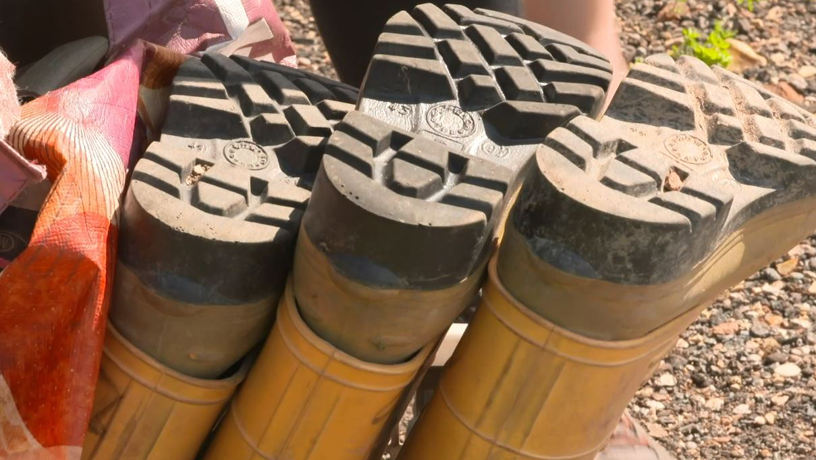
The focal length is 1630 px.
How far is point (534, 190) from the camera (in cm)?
81.0
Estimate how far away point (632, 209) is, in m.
0.789
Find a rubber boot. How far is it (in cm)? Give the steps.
Location: (221, 209)
Edge pixels: (164, 363), (272, 65)
Span in pixels = √((272 - 164)² + (363 - 65)²) = 317 px
True span ≈ 16.4 cm
Depth = focal length · true span / span in pixels = 1630 · 16.4 / 317 = 84.3 cm
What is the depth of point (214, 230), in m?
0.802
